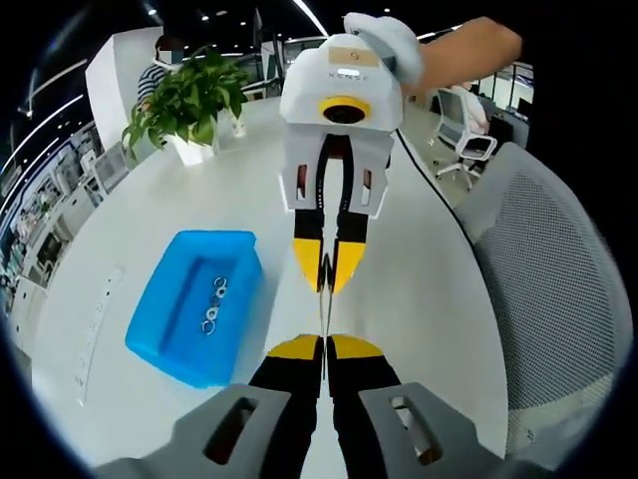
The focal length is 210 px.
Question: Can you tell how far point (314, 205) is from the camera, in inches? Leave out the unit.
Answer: 6.0

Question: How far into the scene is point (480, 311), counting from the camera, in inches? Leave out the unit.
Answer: 7.3

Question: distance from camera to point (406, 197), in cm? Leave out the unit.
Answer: 33.6

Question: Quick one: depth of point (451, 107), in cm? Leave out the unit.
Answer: 127.2

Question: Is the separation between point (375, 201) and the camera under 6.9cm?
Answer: No.

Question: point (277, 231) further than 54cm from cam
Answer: No.

